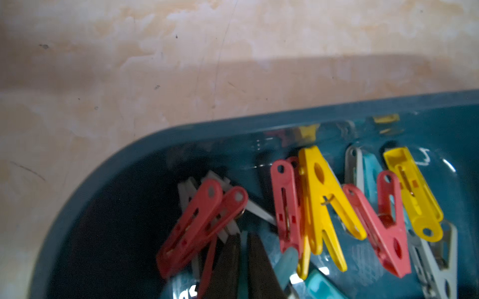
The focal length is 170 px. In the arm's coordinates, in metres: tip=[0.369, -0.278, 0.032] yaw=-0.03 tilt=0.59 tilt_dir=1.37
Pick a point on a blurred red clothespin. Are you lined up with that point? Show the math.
Blurred red clothespin: pixel (202, 227)
Where the gripper would land: (242, 242)
Gap right in the picture: about -0.021 m
Gap up in the picture: about 0.011 m
Picture right, in the arm's axes = (cos(yaw), sin(yaw)) = (cos(-0.03), sin(-0.03)) = (1.000, -0.030)
Picture up, in the arm's axes = (-sin(yaw), cos(yaw)) = (0.030, 1.000)
Move = gap right * picture right + gap up * picture up = -0.021 * (1.000, -0.030) + 0.011 * (0.030, 1.000) = (-0.021, 0.012) m
Target = tip + move = (0.369, -0.278) + (-0.021, 0.012) = (0.348, -0.266) m
Length of the move = sqrt((-0.021)^2 + 0.012^2) = 0.024 m
Lined up (within 0.02 m)? 0.024 >= 0.02, so no
